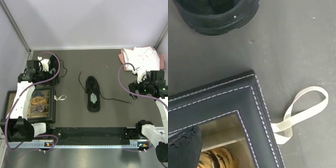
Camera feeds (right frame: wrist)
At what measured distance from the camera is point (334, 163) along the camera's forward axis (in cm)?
33.0

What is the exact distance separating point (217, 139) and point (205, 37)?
0.12 metres

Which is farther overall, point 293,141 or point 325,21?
point 293,141

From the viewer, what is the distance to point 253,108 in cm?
23.2

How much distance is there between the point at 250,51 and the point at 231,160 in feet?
0.43

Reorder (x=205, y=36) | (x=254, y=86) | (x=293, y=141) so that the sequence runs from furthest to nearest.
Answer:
(x=293, y=141) → (x=205, y=36) → (x=254, y=86)

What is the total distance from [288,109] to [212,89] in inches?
4.29

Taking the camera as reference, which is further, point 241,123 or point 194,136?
point 241,123

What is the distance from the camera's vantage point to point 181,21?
29.4 centimetres

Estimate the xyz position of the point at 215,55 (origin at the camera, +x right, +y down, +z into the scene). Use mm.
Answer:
(-44, -34, 302)

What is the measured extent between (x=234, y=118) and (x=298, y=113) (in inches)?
4.25

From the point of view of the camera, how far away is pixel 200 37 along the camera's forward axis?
29.8 cm

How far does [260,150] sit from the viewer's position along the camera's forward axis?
0.24m

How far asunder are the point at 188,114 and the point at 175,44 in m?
0.10

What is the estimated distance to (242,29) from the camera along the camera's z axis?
298 millimetres

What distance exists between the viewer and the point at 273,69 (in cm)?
30.6

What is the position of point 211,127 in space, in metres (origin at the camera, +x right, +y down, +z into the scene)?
(-0.045, 0.048, 0.273)

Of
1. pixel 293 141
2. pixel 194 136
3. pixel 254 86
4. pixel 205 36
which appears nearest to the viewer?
pixel 194 136

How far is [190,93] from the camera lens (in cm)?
26.0

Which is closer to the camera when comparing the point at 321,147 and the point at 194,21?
the point at 194,21

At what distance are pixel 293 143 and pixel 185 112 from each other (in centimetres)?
15.7

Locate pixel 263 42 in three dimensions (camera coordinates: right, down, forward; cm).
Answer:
(1.4, -5.0, 30.1)

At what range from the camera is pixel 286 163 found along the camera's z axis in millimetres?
327
